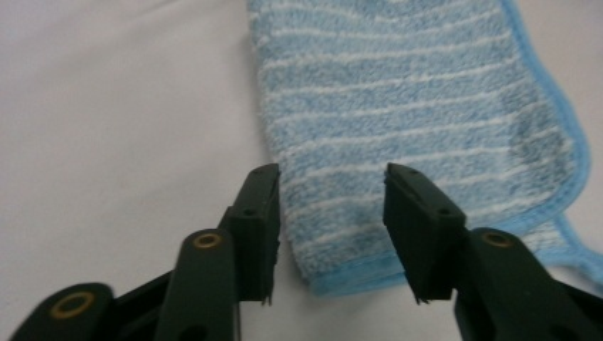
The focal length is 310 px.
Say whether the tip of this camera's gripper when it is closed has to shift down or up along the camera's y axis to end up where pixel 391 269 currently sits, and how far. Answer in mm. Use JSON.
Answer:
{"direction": "down", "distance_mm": 30}

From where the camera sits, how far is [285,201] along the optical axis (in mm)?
115

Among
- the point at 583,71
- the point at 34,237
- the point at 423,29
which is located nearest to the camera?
the point at 34,237

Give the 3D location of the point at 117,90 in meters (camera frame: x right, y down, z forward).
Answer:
(-0.087, -0.038, 0.144)

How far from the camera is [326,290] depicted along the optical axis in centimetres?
12.5

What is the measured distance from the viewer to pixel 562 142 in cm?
15.7

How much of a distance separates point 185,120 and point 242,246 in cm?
9.5

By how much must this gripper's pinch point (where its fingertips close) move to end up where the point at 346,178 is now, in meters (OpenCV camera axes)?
(0.008, -0.004, 0.008)

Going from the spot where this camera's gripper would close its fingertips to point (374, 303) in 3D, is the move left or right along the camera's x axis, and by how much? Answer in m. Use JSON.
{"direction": "right", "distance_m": 0.021}

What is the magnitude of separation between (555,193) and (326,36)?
141 millimetres

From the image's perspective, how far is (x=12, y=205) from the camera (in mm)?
120

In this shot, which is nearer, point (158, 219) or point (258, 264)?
point (258, 264)

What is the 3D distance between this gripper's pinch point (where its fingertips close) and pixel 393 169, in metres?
0.027

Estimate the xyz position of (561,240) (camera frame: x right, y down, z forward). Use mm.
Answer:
(128, 35, 152)

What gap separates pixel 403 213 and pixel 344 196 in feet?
0.108

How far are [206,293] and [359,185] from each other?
83 mm

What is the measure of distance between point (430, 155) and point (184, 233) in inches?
4.75

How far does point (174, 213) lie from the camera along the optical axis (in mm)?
129

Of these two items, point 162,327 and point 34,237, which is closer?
point 162,327

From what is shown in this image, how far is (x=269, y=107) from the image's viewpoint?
145 mm

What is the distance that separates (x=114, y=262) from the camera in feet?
0.392

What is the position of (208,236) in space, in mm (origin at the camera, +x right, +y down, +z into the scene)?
(-20, 14, 68)

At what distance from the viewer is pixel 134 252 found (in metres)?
0.122

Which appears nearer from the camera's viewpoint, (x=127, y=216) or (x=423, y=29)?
(x=127, y=216)

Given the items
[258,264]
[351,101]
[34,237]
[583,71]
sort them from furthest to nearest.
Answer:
[583,71], [351,101], [34,237], [258,264]

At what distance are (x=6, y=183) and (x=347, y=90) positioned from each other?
153 mm

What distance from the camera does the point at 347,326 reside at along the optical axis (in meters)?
0.126
